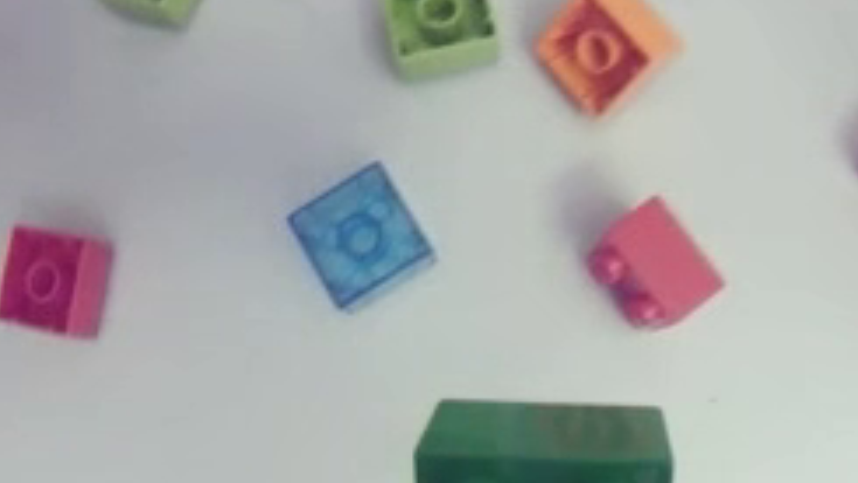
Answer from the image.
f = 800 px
**Question:** Sweeping a vertical line from the image's left edge toward its right, would it reach the blue brick near (358, 232) before the green brick near (548, 477)?
1. no 2. yes
**Answer:** 2.

**Question:** If the image were rotated 90 degrees clockwise, would the green brick near (548, 477) be above or below the blue brick near (358, 232)?
1. above 2. below
**Answer:** 2.

**Question:** Sorting objects by depth in ascending order, with depth measured from the camera, which comes last, the blue brick near (358, 232) or the green brick near (548, 477)?
1. the green brick 2. the blue brick
**Answer:** 2.

